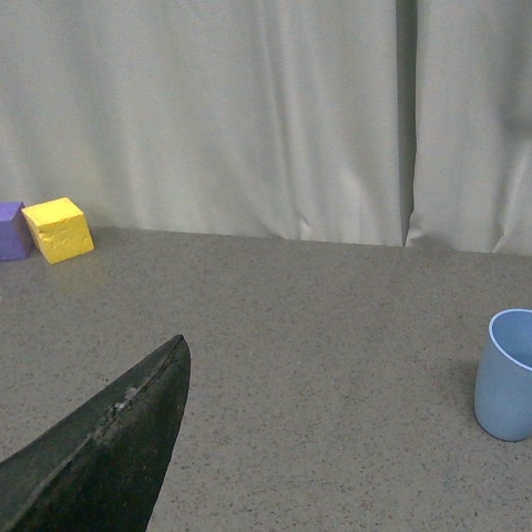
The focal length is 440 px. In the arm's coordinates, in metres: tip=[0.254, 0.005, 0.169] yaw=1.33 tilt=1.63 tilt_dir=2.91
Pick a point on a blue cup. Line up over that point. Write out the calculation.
Blue cup: at (520, 375)
Where the gripper would land: below the image
Error right in the image ≈ 0.138 m
Error up in the image ≈ 0.181 m
Image right, in the arm's axes = (cos(yaw), sin(yaw)) = (cos(1.33), sin(1.33)) = (0.238, 0.971)
Image up, in the arm's axes = (-sin(yaw), cos(yaw)) = (-0.971, 0.238)
Move = error right × image right + error up × image up = 0.138 × (0.238, 0.971) + 0.181 × (-0.971, 0.238) = (-0.143, 0.177) m
New position = tip + move = (0.254, 0.005) + (-0.143, 0.177) = (0.111, 0.182) m
Length of the move = √((-0.143)² + 0.177²) = 0.228 m
Lined up before the move (within 0.02 m)? 0.228 ≥ 0.02, so no
